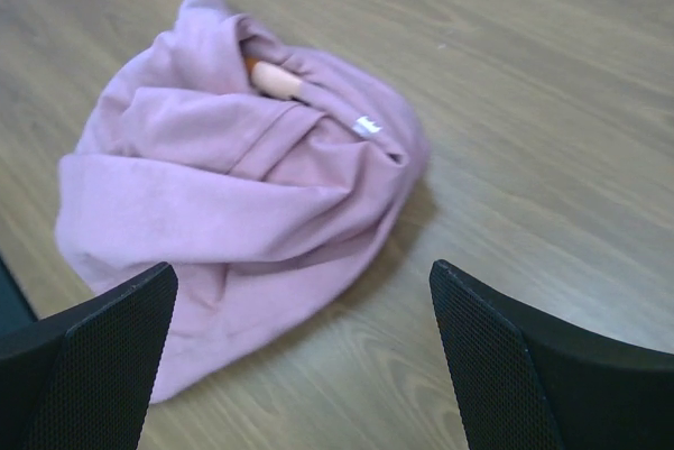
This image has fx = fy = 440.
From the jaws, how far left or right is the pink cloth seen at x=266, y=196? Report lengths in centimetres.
left: 2.3

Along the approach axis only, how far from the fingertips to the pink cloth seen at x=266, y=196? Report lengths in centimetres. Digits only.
9.0

